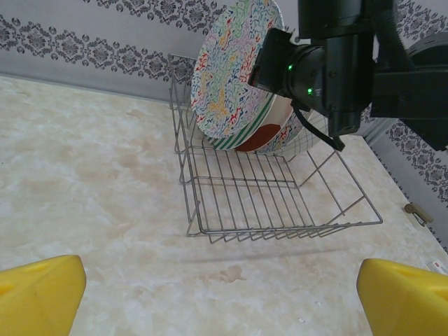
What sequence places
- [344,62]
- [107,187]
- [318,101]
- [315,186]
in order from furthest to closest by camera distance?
[315,186], [107,187], [318,101], [344,62]

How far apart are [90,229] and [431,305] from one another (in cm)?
42.9

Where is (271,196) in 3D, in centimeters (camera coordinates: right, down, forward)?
(11.1, 5.5, 58.9)

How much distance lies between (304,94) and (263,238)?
0.326 m

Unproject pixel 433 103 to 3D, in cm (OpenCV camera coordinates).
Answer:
(13.9, -4.4, 17.7)

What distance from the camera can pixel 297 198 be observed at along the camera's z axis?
2.009 feet

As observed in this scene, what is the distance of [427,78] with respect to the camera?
174 mm

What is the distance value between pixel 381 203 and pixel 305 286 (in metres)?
0.377

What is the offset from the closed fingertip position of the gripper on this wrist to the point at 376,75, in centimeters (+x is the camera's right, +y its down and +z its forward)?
(11.0, -10.1, 9.8)

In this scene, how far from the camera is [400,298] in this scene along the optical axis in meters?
0.074

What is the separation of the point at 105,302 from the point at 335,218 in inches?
17.13

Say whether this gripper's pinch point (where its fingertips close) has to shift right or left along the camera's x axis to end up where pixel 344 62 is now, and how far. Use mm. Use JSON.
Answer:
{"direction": "right", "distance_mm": 96}

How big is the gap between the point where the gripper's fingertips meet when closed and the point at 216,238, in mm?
391

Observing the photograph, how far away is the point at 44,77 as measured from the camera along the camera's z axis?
1.975 ft

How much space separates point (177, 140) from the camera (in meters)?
0.595

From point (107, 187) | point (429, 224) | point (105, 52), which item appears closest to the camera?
point (107, 187)

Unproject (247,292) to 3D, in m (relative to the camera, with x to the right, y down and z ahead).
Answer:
(0.044, 0.193, 0.431)

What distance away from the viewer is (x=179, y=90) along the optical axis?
69.7 cm

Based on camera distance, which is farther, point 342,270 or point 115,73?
point 115,73

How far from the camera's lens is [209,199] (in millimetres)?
527

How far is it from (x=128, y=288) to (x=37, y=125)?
0.345m

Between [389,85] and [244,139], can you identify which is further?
[244,139]

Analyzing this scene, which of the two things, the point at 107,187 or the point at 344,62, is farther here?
the point at 107,187

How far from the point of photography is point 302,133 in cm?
59.1

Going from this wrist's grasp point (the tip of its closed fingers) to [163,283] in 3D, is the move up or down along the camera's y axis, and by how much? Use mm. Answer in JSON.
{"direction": "down", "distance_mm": 129}

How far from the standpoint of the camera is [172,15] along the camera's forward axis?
22.19 inches

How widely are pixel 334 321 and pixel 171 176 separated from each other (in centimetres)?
37.7
